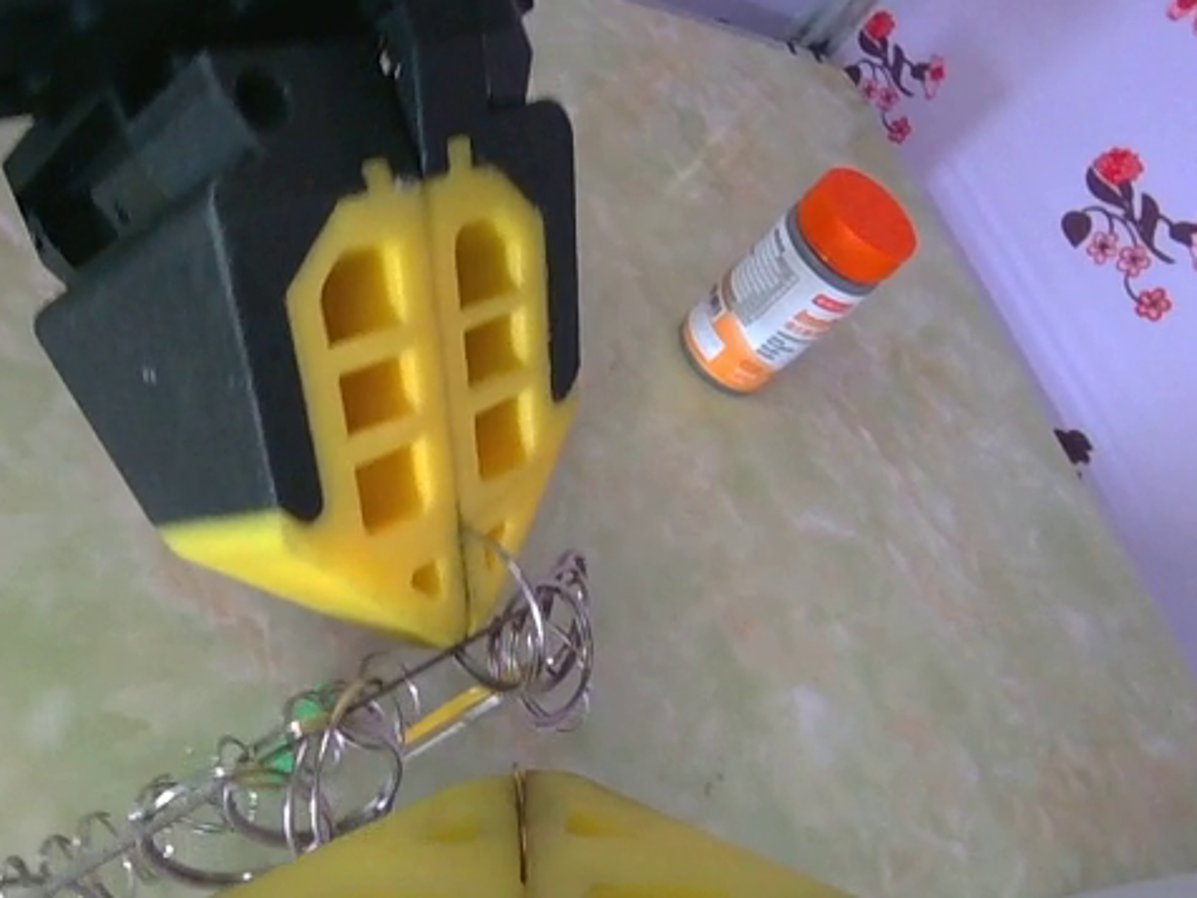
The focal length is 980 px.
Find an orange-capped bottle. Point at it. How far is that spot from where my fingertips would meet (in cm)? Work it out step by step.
Where the fingertips would meet: pixel (520, 825), depth ≈ 9.3 cm
Orange-capped bottle: pixel (843, 237), depth ≈ 40.8 cm
Ahead = object depth - fingertip depth = 40.8 - 9.3 = 31.5 cm
Right of the fingertips ≈ 14.1 cm
Down from the fingertips ≈ -12.2 cm
Straight-line distance = √(ahead² + right² + down²) = √(31.5² + 14.1² + (-12.2)²) = 36.6 cm
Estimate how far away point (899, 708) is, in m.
0.428
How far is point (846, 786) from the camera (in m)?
0.391
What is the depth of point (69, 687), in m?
0.277
